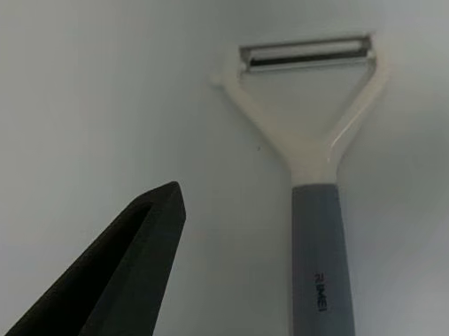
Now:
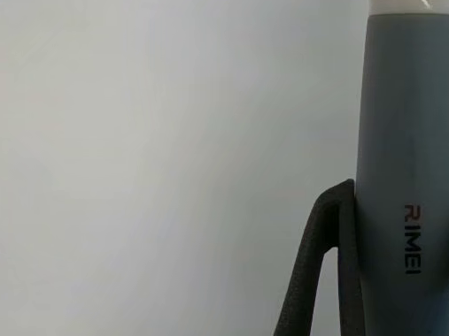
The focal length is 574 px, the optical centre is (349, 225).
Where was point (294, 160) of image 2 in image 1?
[168, 28]
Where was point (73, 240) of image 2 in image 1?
out of view
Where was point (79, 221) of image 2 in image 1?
out of view
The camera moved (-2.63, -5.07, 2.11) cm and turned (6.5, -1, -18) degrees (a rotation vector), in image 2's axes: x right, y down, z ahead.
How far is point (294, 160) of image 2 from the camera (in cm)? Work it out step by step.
In image 1: (168, 28)
Lens distortion: small
Corrected for the turn = (168, 28) rotated by (-6.5, 1, 18) degrees = (242, 56)
Disparity in y = 56 - 160 = -104 px
Pixels from centre = 56 - 225 = -169 px
Depth = (focal length * move down - pixels from centre * move ahead) / disparity = (574 * (-5.07) - (-169) * 2.11) / (-104) = (-2910.18 - (-356.59)) / (-104) = -2553.59 / (-104) = 24.6 cm
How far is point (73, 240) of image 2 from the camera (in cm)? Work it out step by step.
In image 1: out of view, so can't triangulate
Depth by eye: about 23.2 cm
